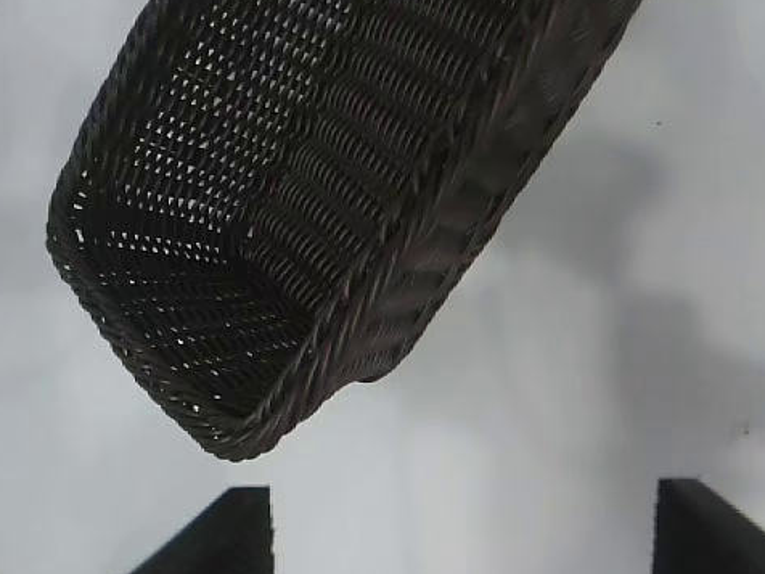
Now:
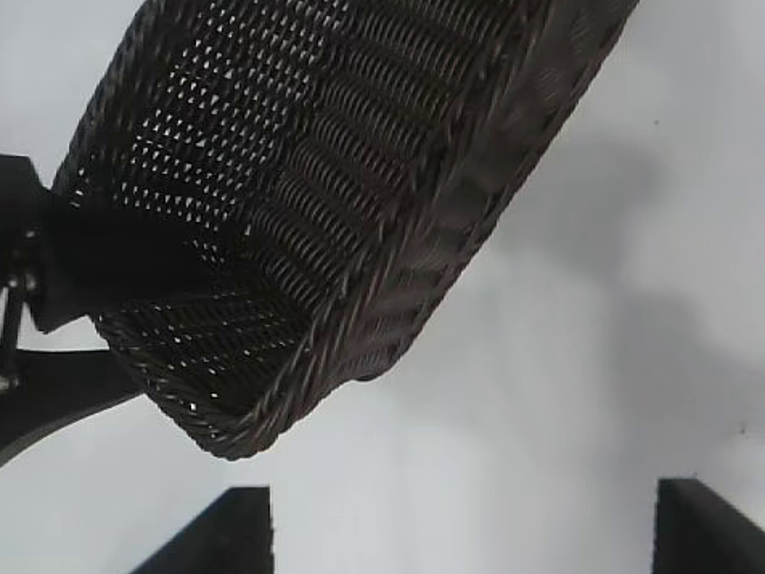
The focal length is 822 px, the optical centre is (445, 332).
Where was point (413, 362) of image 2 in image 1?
[415, 363]
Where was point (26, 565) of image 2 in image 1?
[29, 566]
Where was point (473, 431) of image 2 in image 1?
[474, 433]
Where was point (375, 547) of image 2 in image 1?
[376, 548]
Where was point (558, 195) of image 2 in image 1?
[560, 196]
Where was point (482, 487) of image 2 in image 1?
[484, 489]
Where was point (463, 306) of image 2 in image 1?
[465, 307]
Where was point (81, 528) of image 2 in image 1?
[83, 529]
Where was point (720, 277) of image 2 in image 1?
[722, 278]
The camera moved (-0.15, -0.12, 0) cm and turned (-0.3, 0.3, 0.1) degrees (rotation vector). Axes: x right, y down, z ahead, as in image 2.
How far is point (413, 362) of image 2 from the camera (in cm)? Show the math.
Match in image 1: (415, 363)
Lens distortion: small
Without the rotation = (415, 363) rotated by (0.3, -0.3, -0.1) degrees = (411, 359)
Disparity in y = 359 - 362 = -3 px, too small to triangulate
Depth: about 39.2 cm
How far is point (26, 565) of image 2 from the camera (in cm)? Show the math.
Match in image 1: (29, 566)
Lens distortion: small
Without the rotation = (29, 566) rotated by (0.3, -0.3, -0.1) degrees = (25, 563)
Disparity in y = 563 - 565 = -2 px, too small to triangulate
Depth: about 51.9 cm
